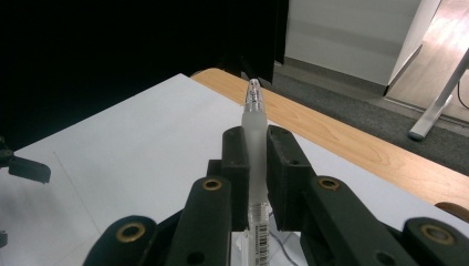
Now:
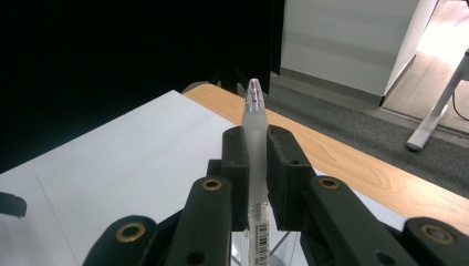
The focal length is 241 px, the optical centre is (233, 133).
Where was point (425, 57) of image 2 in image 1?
[431, 46]
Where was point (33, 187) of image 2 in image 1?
[51, 161]
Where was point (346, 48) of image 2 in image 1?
[351, 36]
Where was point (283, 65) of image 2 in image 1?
[287, 55]
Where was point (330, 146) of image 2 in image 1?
[332, 127]
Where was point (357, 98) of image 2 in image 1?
[361, 87]
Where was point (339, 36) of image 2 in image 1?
[344, 24]
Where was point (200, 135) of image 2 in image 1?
[208, 115]
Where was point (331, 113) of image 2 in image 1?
[334, 102]
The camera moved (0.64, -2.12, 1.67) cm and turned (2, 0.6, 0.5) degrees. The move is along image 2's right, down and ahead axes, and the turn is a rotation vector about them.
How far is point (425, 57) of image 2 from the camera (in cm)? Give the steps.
In image 1: (431, 46)
Lens distortion: small
Corrected for the turn = (431, 46) rotated by (-2, -0.6, -0.5) degrees = (424, 54)
Parallax in y = 54 − 57 = -3 px, too small to triangulate
Estimated depth ≈ 201.4 cm
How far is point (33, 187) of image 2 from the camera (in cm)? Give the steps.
In image 1: (51, 161)
Lens distortion: small
Corrected for the turn = (51, 161) rotated by (-2, -0.6, -0.5) degrees = (46, 171)
Parallax in y = 171 − 187 = -16 px
Pixels from centre = 171 − 133 = 38 px
Depth = (focal length × move down − pixels from centre × move ahead) / parallax = (241 × (-2.12) − 38 × 1.67) / (-16) = (-510.92 − 63.46) / (-16) = -574.38 / (-16) = 35.9 cm
